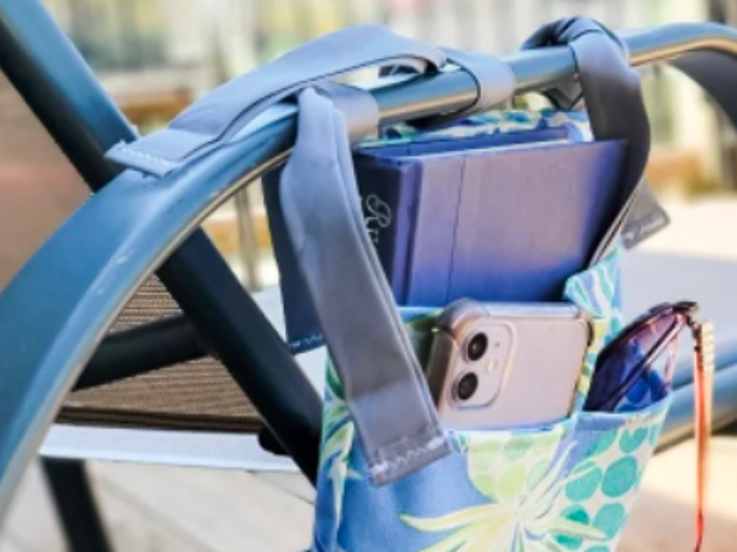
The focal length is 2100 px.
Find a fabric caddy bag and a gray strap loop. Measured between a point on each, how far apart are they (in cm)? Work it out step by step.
Fabric caddy bag: at (387, 457), depth ≈ 94.0 cm
Gray strap loop: at (356, 299), depth ≈ 91.6 cm
Gap across the image ≈ 7.1 cm
Depth gap = 94.0 - 91.6 = 2.4 cm
Total distance = sqrt(gap across the image^2 + depth gap^2) = sqrt(7.1^2 + 2.4^2) = 7.5 cm
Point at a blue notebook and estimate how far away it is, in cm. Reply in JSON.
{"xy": [470, 218], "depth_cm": 100.9}
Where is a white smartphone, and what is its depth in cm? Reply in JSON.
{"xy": [507, 363], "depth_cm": 101.5}
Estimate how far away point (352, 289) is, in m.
0.92
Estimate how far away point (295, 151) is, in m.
0.92
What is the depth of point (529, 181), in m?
1.03
